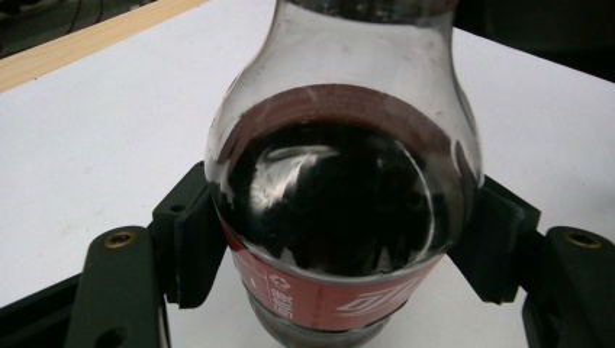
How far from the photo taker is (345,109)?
6.1 centimetres

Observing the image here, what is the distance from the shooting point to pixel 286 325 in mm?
91

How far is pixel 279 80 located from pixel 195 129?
0.232 meters

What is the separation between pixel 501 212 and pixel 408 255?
3.2cm

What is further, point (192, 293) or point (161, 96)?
point (161, 96)

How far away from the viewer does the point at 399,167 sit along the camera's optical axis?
0.061m

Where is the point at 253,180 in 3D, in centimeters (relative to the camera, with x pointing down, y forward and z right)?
(0.1, 6.5, -1.1)

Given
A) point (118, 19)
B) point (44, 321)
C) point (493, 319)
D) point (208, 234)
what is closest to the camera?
point (44, 321)

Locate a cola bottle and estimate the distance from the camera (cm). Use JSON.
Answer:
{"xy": [341, 210], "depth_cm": 6.1}

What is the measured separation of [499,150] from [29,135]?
0.400 m

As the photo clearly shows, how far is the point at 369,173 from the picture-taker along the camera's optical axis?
61 millimetres

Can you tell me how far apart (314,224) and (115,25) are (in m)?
0.471

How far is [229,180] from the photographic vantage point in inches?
2.71

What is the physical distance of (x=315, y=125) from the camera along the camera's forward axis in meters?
0.062

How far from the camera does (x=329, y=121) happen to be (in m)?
0.061

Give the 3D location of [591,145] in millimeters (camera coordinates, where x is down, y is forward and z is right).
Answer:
(-25, 278, 252)

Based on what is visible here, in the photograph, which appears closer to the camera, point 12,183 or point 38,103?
point 12,183

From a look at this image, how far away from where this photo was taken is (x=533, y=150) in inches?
10.78
